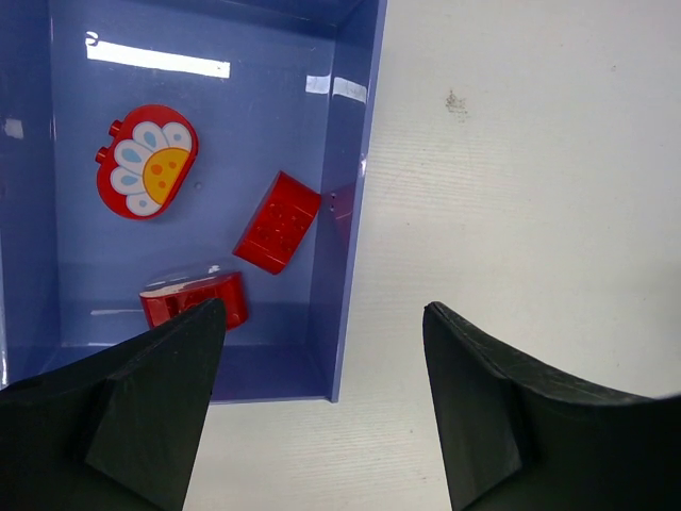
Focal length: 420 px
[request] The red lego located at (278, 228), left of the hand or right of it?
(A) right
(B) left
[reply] B
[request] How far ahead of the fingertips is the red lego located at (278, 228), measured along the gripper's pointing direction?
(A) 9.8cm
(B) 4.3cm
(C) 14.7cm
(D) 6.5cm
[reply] A
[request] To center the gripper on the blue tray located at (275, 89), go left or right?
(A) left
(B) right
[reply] A
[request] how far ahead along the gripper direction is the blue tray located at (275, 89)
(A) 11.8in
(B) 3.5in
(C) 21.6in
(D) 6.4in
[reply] D
